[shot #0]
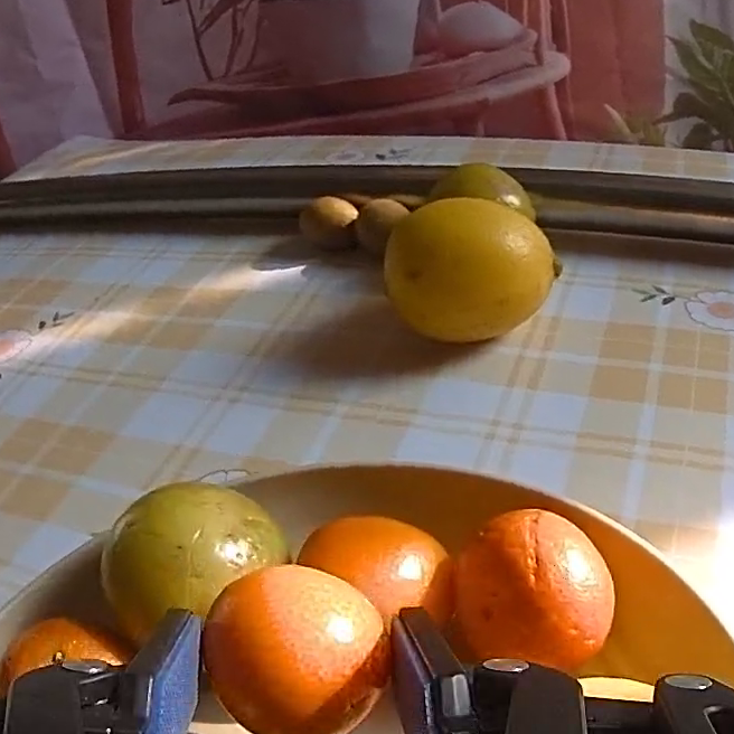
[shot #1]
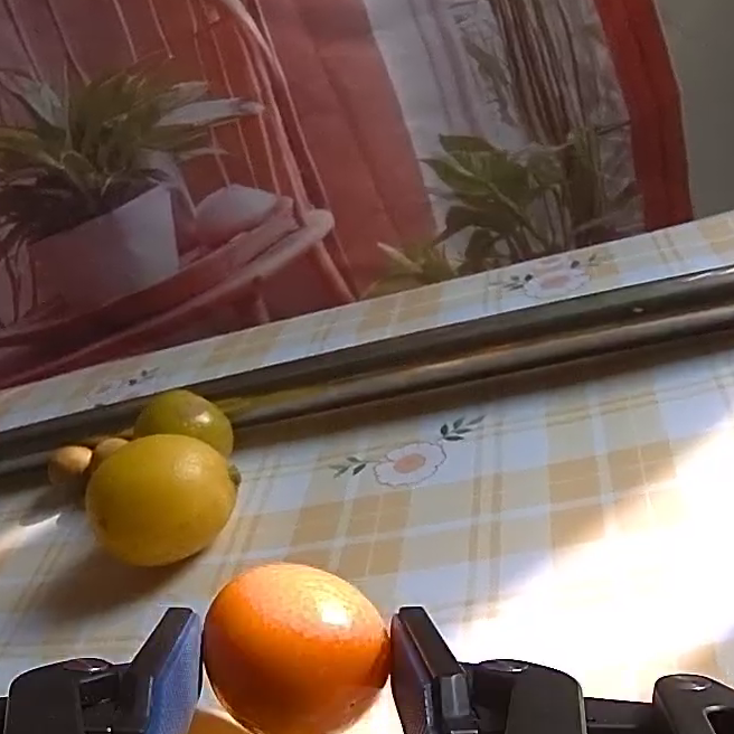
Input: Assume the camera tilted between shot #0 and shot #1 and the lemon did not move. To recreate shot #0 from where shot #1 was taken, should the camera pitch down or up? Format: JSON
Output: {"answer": "down"}
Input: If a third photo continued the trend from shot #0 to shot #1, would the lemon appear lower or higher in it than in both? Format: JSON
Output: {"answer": "lower"}
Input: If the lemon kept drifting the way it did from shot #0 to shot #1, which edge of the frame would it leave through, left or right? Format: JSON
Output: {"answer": "left"}
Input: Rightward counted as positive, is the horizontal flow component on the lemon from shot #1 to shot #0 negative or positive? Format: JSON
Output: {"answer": "positive"}
